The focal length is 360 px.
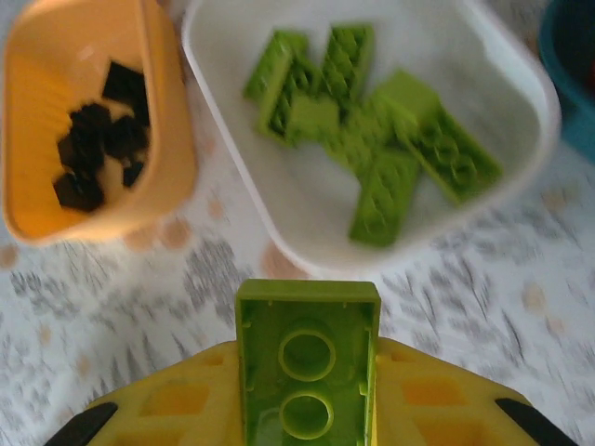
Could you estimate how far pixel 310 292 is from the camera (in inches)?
3.13

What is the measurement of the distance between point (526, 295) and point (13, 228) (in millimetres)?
375

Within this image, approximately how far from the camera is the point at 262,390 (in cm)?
8.4

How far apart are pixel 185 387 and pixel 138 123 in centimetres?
30.8

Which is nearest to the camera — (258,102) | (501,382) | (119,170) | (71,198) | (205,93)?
(501,382)

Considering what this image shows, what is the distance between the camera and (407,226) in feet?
0.799

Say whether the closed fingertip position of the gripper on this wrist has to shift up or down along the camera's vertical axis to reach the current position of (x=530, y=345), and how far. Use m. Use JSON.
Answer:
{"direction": "down", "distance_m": 0.036}

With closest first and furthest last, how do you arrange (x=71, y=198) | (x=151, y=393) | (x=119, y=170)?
(x=151, y=393)
(x=71, y=198)
(x=119, y=170)

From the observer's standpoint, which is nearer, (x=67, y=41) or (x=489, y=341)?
(x=489, y=341)

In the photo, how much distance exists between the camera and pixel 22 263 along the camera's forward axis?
1.223ft

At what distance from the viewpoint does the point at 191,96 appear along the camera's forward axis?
1.104 ft

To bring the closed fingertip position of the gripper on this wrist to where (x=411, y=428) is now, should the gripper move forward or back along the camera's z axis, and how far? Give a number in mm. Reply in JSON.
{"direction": "back", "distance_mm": 38}

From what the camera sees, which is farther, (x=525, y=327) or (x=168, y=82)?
(x=168, y=82)

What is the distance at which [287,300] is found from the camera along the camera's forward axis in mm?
78

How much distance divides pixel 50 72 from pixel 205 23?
0.210 meters

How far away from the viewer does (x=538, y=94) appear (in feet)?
0.581

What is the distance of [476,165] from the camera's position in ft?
0.713

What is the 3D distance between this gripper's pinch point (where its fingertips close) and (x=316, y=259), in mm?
110

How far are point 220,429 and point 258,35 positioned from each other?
12.40 inches

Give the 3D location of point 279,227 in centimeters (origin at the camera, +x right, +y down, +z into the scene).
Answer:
(-1.2, 0.3, 21.1)

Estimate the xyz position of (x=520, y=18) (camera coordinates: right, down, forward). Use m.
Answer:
(0.153, -0.142, 0.249)

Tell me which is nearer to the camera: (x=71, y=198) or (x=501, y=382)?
(x=501, y=382)

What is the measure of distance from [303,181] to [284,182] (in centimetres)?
1.5

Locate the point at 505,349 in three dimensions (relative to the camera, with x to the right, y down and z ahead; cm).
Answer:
(12.2, 7.6, 21.4)

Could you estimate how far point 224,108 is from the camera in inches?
9.87

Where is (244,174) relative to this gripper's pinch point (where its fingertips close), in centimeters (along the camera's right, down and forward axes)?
(-3.5, -6.5, 12.8)

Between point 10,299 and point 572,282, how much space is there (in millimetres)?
485
